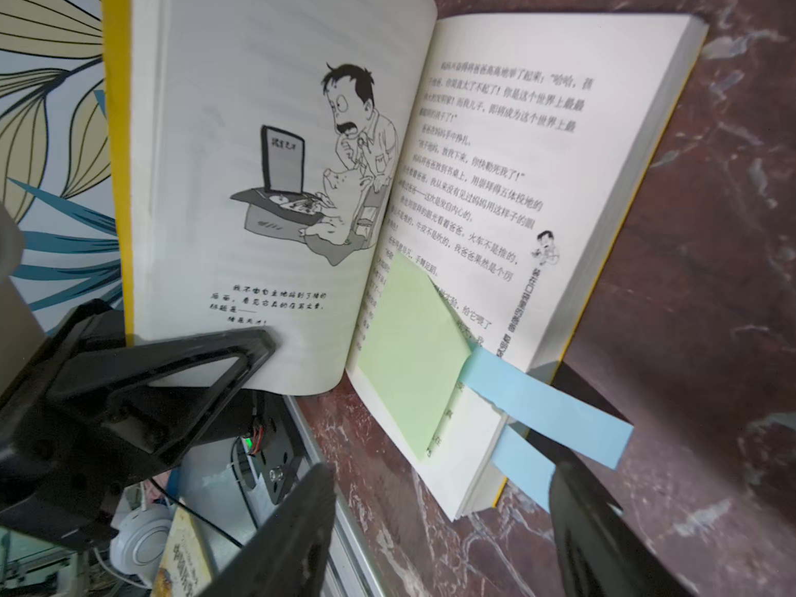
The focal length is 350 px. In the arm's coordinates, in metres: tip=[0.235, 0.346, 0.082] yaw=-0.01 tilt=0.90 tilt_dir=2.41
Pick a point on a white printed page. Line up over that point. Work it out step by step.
White printed page: pixel (292, 65)
Spot straight below the gripper: (547, 428)
Gap right in the image ≈ -0.064 m
Gap up in the image ≈ 0.133 m
Image right, in the arm's axes = (cos(yaw), sin(yaw)) = (cos(-0.01), sin(-0.01)) = (1.000, -0.010)
Image up, in the arm's axes = (-sin(yaw), cos(yaw)) = (0.010, 1.000)
Move = gap right × image right + gap up × image up = -0.064 × (1.000, -0.010) + 0.133 × (0.010, 1.000) = (-0.063, 0.134) m
New position = tip + move = (0.235, 0.346) + (-0.063, 0.134) = (0.172, 0.480) m
Length of the move = √((-0.063)² + 0.134²) = 0.148 m
Already lined up (within 0.02 m)? 0.148 ≥ 0.02, so no
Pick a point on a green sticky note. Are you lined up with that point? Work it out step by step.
Green sticky note: pixel (416, 350)
Spot straight below the gripper: (547, 428)
Gap right in the image ≈ -0.073 m
Gap up in the image ≈ 0.023 m
Image right, in the arm's axes = (cos(yaw), sin(yaw)) = (cos(-0.01), sin(-0.01)) = (1.000, -0.010)
Image up, in the arm's axes = (-sin(yaw), cos(yaw)) = (0.010, 1.000)
Move = gap right × image right + gap up × image up = -0.073 × (1.000, -0.010) + 0.023 × (0.010, 1.000) = (-0.073, 0.024) m
New position = tip + move = (0.235, 0.346) + (-0.073, 0.024) = (0.162, 0.370) m
Length of the move = √((-0.073)² + 0.024²) = 0.077 m
Lined up (within 0.02 m)? 0.077 ≥ 0.02, so no
